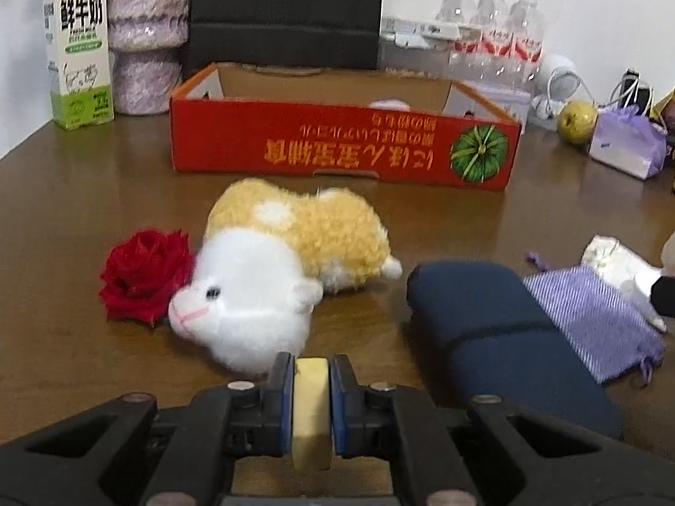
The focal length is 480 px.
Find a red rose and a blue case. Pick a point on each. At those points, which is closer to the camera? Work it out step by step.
Red rose: at (146, 274), depth ≈ 23.1 cm
Blue case: at (502, 333), depth ≈ 19.9 cm
Compare the depths: 19.9 < 23.1
Closer: blue case
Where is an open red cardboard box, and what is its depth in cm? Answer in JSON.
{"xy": [345, 144], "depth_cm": 41.9}
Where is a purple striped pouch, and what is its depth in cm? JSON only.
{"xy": [595, 317], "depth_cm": 25.5}
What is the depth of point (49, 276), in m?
0.28
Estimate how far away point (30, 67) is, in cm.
65.6
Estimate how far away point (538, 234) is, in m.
0.37
